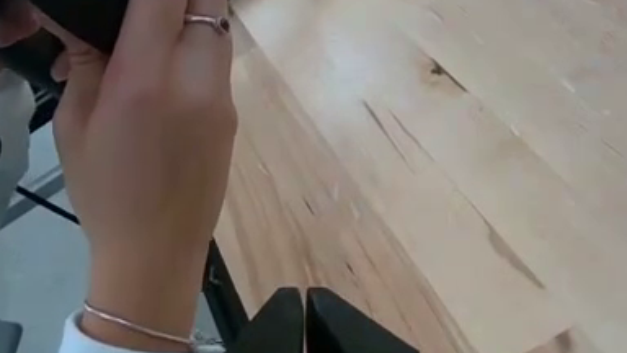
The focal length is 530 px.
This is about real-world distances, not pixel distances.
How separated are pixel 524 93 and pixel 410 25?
10.3 centimetres

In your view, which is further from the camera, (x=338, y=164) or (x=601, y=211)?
(x=338, y=164)

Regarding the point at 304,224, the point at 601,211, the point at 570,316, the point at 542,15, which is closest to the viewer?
the point at 570,316

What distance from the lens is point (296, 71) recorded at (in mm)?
411

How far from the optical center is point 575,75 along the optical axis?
327 millimetres

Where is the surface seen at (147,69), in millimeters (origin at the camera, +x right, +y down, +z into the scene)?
(-53, -34, 167)

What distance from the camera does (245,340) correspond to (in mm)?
74

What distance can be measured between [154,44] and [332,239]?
18.2 centimetres

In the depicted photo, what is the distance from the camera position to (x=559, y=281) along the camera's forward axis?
10.46 inches

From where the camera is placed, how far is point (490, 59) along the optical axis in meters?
0.354

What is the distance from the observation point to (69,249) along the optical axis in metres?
1.460

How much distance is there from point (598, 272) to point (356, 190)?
0.135 m

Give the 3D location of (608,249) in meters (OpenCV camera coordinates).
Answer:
(0.140, 0.035, 0.267)

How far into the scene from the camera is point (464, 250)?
0.951ft

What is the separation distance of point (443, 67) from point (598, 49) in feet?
0.284

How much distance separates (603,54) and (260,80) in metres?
0.226

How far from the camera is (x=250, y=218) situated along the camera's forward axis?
0.349 m

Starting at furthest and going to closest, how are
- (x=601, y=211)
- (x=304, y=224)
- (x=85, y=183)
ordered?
1. (x=304, y=224)
2. (x=601, y=211)
3. (x=85, y=183)

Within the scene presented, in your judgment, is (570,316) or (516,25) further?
(516,25)

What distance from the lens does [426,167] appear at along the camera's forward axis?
32.6 centimetres

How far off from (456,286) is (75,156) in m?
0.198

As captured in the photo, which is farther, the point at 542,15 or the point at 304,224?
the point at 542,15

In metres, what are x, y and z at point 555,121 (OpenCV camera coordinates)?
(0.134, -0.030, 0.314)
